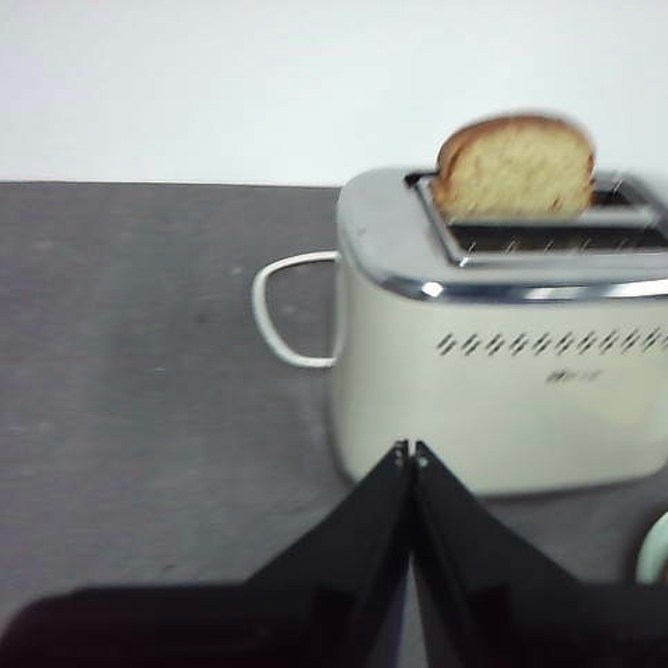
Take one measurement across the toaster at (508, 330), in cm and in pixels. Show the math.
Physical span ≈ 18.0 cm
Edge pixels: (506, 493), (511, 219)
Span in pixels = √((511 − 506)² + (493 − 219)²) = 274 px
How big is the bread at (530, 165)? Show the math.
Physical span ≈ 10.1 cm
Edge pixels: (437, 167), (593, 164)
Span in pixels = √((593 − 437)² + (167 − 164)²) = 156 px
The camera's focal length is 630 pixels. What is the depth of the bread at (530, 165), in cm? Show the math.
Distance = focal length × physical span ÷ span in pixels = 630 × 10.1 ÷ 156 = 40.8 cm
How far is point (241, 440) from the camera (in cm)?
46.3
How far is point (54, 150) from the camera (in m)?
0.729
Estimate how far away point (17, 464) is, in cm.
42.4
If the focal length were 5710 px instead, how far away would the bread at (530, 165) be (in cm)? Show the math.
Distance = focal length × physical span ÷ span in pixels = 5710 × 10.1 ÷ 156 = 369.7 cm
